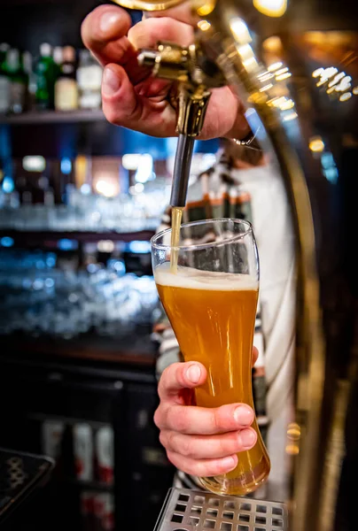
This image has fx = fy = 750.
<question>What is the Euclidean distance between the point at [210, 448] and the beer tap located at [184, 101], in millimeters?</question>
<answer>It's about 387 millimeters.</answer>
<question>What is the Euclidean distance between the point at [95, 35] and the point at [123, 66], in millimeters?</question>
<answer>It's about 49 millimeters.</answer>
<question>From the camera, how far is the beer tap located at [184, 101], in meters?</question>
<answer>Estimated at 0.631 meters.</answer>
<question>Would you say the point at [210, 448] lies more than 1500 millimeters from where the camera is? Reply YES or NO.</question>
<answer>NO</answer>
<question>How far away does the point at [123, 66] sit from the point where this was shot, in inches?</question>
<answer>The camera is 29.0 inches from the point at [123, 66].</answer>
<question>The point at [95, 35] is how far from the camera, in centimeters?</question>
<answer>Roughly 69.7 centimeters.</answer>
